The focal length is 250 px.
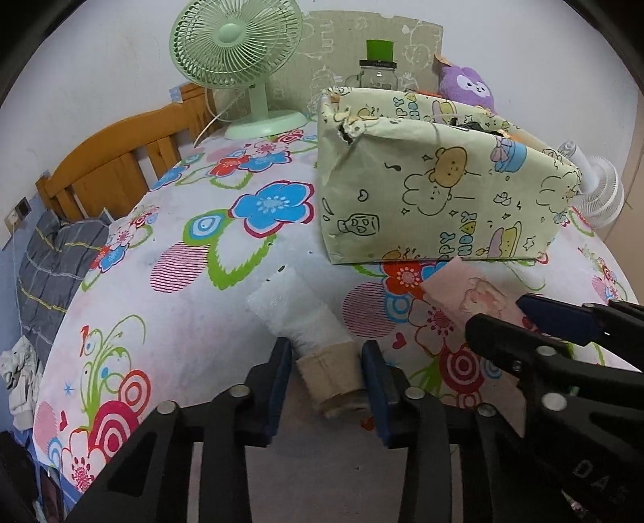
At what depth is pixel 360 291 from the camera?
15.4cm

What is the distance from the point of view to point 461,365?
118 millimetres

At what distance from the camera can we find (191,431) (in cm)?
6.1

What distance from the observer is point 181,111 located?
0.426 metres

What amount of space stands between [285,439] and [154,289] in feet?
0.484

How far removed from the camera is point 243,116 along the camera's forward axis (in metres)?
0.489

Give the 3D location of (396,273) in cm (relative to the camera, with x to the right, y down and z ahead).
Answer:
(4.9, -0.5, 16.3)

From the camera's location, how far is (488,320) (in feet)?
0.292

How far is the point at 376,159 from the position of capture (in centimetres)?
10.1

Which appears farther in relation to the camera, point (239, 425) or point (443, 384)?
point (443, 384)

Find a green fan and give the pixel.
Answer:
(238, 48)

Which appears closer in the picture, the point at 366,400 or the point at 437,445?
the point at 437,445

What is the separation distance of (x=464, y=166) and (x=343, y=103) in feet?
0.515

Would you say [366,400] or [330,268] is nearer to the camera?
[366,400]

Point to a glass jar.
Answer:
[378, 73]

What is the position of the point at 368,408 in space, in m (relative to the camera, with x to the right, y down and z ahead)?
(0.021, 0.062, 0.108)

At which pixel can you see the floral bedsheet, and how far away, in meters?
[181,322], 0.143 meters

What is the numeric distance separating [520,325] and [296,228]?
0.566 ft

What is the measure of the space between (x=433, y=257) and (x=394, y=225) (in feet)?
0.150

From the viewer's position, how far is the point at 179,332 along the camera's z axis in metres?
0.139
